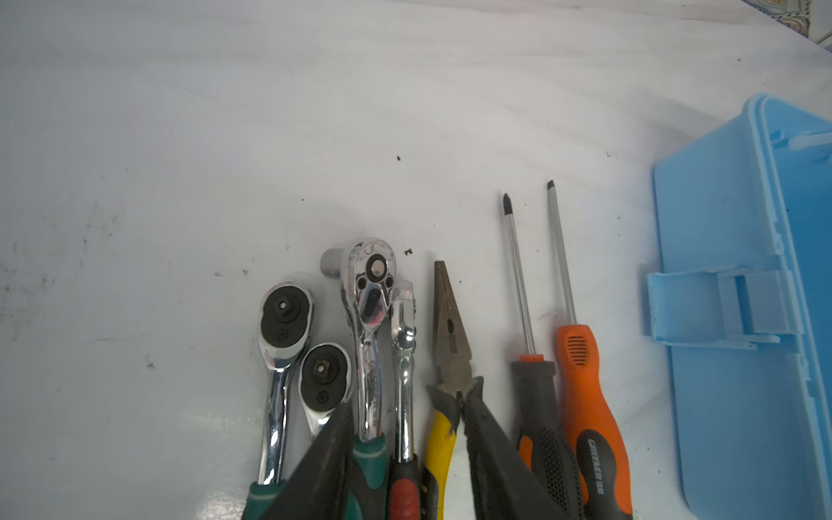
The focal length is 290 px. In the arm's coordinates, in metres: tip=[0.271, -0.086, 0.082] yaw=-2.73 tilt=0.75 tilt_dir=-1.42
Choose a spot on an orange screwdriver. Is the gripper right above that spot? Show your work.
Orange screwdriver: at (585, 395)
Spot straight below the gripper: (384, 391)
Offset right in the picture: about 0.119 m
Offset up in the picture: about -0.008 m
Picture right, in the arm's axes = (cos(yaw), sin(yaw)) = (cos(-2.73), sin(-2.73)) = (-0.916, -0.400)
Picture up, in the arm's axes = (-sin(yaw), cos(yaw)) = (0.400, -0.916)
Move = offset right * picture right + offset up * picture up = 0.119 * (-0.916, -0.400) + (-0.008) * (0.400, -0.916) = (-0.112, -0.040) m
New position = tip + move = (0.271, -0.086) + (-0.112, -0.040) = (0.159, -0.126) m
Distance to move = sqrt((-0.112)^2 + (-0.040)^2) = 0.119 m
Lined up (within 0.02 m)? 0.119 >= 0.02, so no
